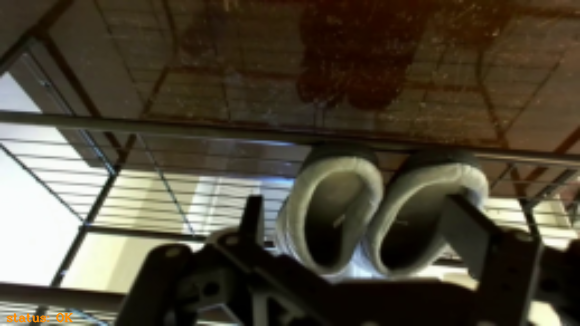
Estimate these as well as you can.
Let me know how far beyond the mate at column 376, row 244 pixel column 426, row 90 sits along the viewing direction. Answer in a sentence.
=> Seen from the camera, pixel column 426, row 90 lies further off than the mate at column 376, row 244 by about 9.3 cm.
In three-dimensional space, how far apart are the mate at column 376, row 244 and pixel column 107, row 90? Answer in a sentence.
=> In the real scene, the mate at column 376, row 244 and pixel column 107, row 90 are separated by 47.0 cm, point to point.
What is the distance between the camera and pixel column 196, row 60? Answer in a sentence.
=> In this image, the depth of pixel column 196, row 60 is roughly 46.4 cm.
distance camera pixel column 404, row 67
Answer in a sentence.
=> In this image, the depth of pixel column 404, row 67 is roughly 44.2 cm.
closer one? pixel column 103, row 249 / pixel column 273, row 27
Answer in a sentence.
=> Of pixel column 103, row 249 and pixel column 273, row 27, the one in front from the camera's view is pixel column 273, row 27.
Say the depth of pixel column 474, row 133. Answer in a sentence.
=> Pixel column 474, row 133 sits 52.2 cm from the camera.
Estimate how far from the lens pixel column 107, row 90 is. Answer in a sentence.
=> From the viewpoint of this photo, pixel column 107, row 90 is 53.1 cm away.
